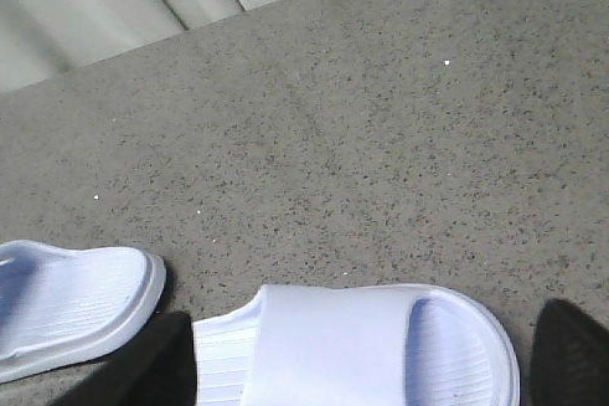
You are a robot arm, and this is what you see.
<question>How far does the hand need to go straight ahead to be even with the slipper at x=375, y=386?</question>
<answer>126 mm</answer>
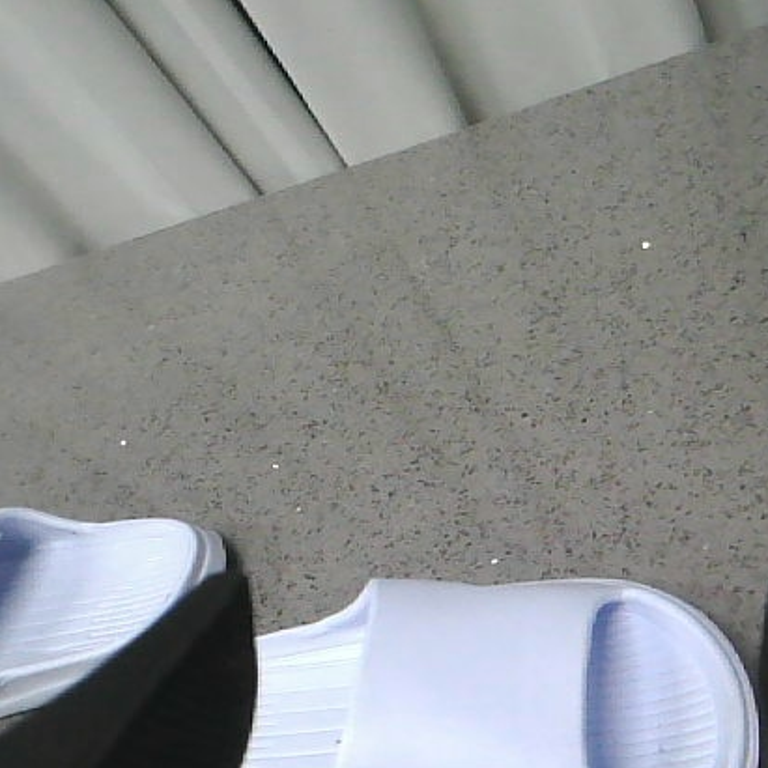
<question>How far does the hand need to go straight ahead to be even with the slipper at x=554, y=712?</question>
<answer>127 mm</answer>
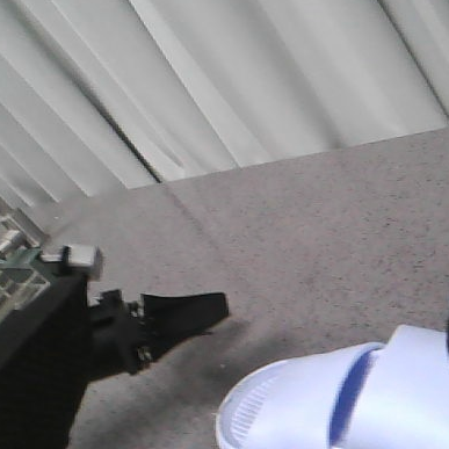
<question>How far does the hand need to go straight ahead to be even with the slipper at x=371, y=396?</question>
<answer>148 mm</answer>
